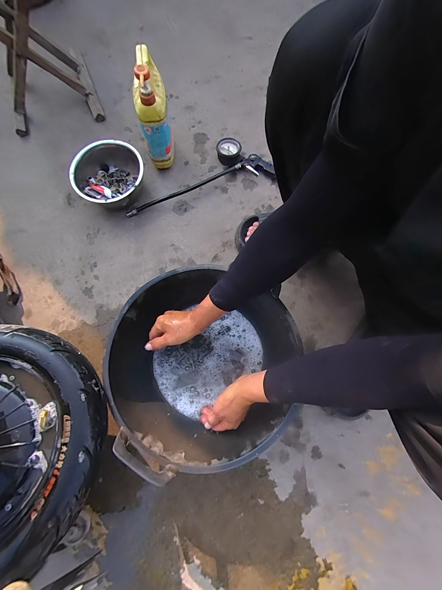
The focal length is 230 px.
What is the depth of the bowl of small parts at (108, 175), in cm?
63.3
